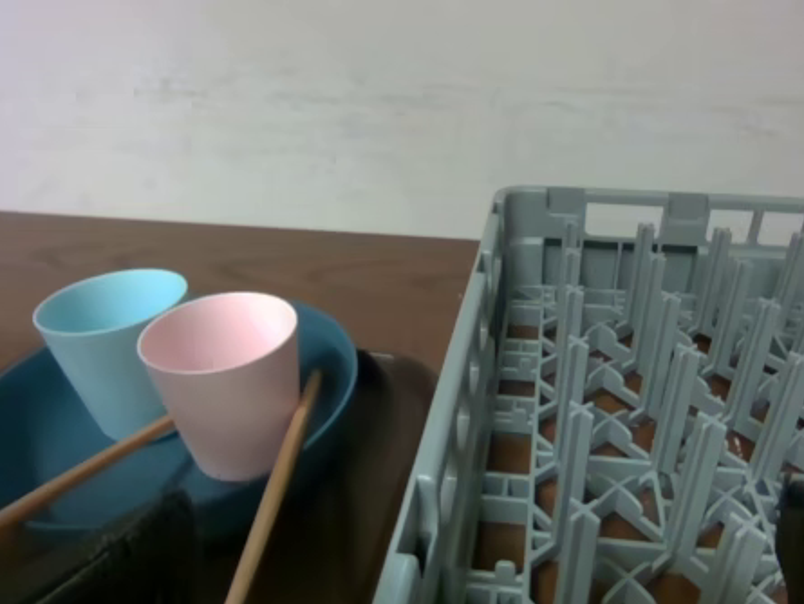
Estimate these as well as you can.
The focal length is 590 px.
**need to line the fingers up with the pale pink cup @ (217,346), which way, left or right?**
left

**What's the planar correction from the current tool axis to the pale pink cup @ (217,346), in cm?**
left by 14.6 centimetres, then down by 7.7 centimetres

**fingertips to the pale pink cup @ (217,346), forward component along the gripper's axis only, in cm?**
approximately 21.9 centimetres

